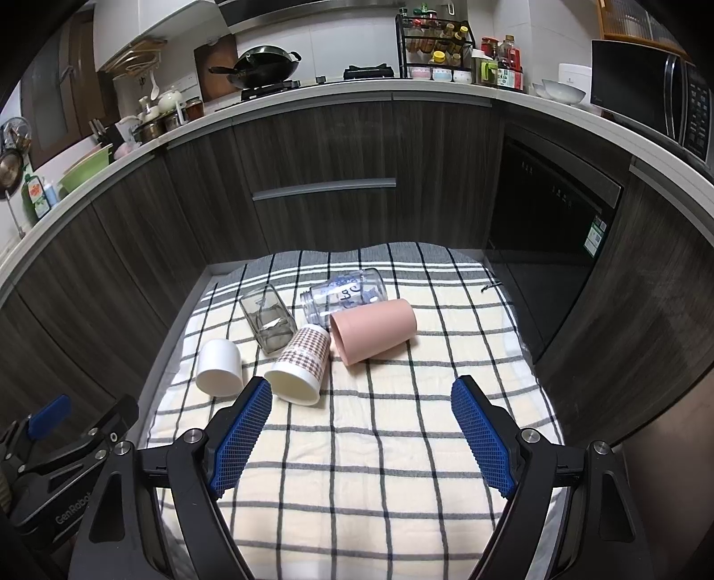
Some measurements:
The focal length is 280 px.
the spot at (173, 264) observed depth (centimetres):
103
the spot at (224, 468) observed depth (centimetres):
7
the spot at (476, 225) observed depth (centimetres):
109
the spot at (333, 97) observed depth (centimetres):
74
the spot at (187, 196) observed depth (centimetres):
101
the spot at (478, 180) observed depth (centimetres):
94
